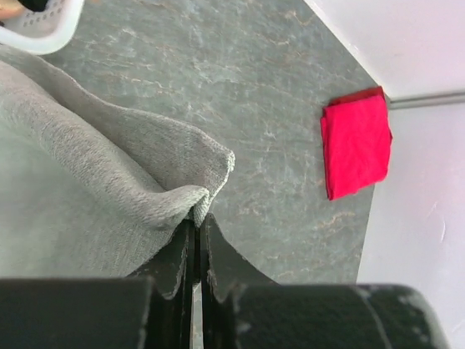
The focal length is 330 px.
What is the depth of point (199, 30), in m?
0.509
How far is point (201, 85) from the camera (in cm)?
51.8
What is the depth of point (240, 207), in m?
0.585
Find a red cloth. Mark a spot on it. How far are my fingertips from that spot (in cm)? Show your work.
Where the fingertips would meet: pixel (198, 218), depth ≈ 14.9 cm
Red cloth: pixel (354, 122), depth ≈ 76.0 cm
Forward = object depth - fingertip depth = 76.0 - 14.9 = 61.1 cm
Right of the fingertips ≈ 35.6 cm
Down from the fingertips ≈ -14.8 cm
Straight-line distance = √(forward² + right² + down²) = √(61.1² + 35.6² + (-14.8)²) = 72.2 cm
